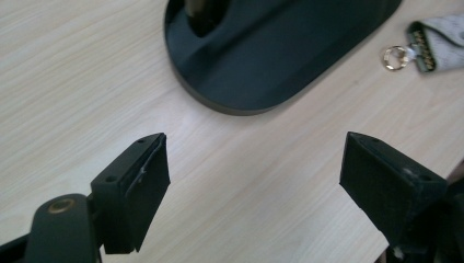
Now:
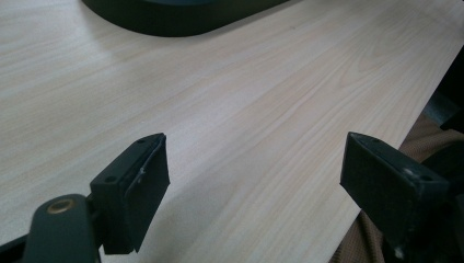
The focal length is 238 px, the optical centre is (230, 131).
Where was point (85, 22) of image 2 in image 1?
[188, 109]
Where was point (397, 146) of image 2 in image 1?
hidden
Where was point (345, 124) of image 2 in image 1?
hidden
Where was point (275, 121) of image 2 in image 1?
[329, 189]
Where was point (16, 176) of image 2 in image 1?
[177, 243]
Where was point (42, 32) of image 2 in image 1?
[162, 126]
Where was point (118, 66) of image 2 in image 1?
[218, 152]
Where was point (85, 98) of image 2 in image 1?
[202, 183]
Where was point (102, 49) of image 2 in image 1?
[204, 137]
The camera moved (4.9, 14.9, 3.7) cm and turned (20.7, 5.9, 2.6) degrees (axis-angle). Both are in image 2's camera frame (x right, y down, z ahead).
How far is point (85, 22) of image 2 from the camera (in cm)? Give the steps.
In image 1: (188, 109)
Lens distortion: small
Without the rotation = (188, 109) rotated by (-20.7, -5.9, -2.6) degrees = (161, 200)
Disparity in y = 200 − 22 = 178 px
Pixels from centre = 200 − 131 = 69 px
Depth = (focal length × move down − pixels from centre × move ahead) / disparity = (238 × 14.9 − 69 × 3.7) / 178 = (3546.2 − 255.3) / 178 = 3290.9 / 178 = 18.5 cm
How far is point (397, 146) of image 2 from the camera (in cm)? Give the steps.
In image 1: hidden, so can't triangulate
Depth ≈ 19.9 cm
